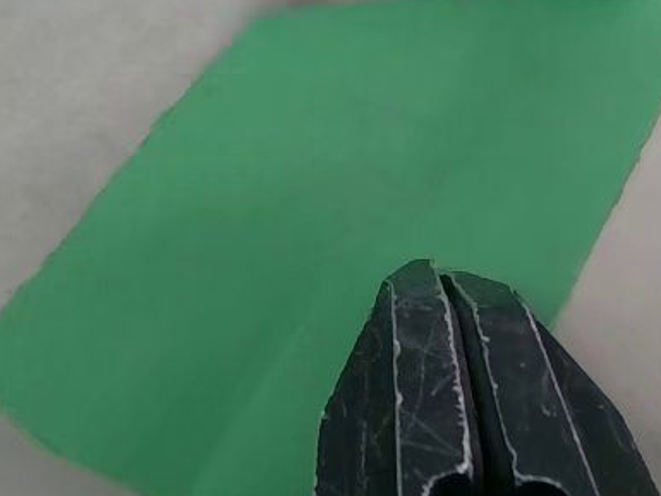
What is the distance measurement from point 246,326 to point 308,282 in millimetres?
12

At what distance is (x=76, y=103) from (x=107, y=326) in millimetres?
50

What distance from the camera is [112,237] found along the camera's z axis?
0.125m

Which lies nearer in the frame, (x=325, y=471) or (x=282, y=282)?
(x=325, y=471)

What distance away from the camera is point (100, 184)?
13.0 centimetres

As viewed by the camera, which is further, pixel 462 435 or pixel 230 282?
pixel 230 282

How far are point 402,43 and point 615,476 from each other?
0.300 feet

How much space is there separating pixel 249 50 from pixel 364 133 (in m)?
0.033

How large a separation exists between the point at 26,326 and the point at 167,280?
2.4cm

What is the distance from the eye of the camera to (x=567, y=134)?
11.0 cm

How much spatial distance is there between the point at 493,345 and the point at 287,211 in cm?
5.6

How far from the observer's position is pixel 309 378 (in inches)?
3.97

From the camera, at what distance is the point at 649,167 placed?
103 millimetres

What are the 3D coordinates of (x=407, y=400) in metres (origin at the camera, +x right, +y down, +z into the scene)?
(0.008, 0.015, 0.065)

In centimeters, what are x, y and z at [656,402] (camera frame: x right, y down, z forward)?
(4.4, 2.1, 8.8)

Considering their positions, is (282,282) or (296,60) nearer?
(282,282)

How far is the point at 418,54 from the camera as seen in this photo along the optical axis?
0.412ft

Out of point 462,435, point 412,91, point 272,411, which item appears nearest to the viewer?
point 462,435

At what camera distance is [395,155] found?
0.118 metres

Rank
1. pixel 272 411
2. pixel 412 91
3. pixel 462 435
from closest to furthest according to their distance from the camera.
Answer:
1. pixel 462 435
2. pixel 272 411
3. pixel 412 91

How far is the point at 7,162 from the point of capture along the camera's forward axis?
0.135m

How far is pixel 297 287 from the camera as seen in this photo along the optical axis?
109mm

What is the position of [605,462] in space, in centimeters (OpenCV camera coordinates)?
(2.5, 2.0, 6.0)
